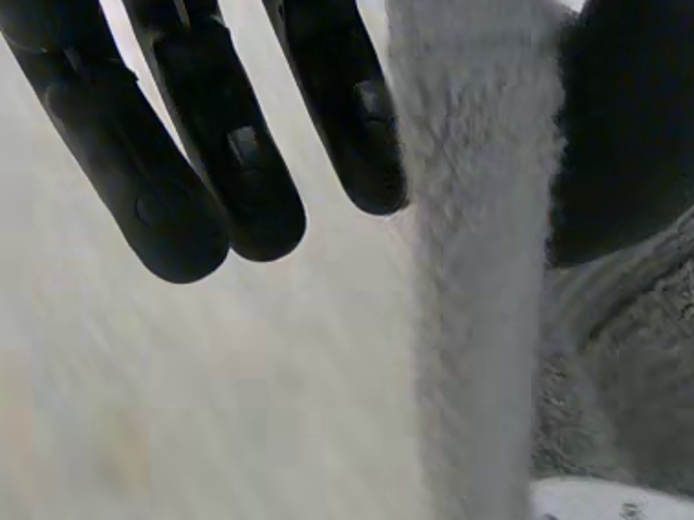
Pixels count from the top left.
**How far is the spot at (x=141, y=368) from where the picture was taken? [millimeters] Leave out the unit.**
470

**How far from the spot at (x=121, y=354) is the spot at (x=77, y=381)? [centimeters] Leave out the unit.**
3.1

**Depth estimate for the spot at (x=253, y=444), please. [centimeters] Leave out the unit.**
46.2

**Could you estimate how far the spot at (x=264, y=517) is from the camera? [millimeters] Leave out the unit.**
443

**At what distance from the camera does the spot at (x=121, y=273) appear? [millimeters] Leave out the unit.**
495

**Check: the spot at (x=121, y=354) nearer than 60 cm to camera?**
Yes

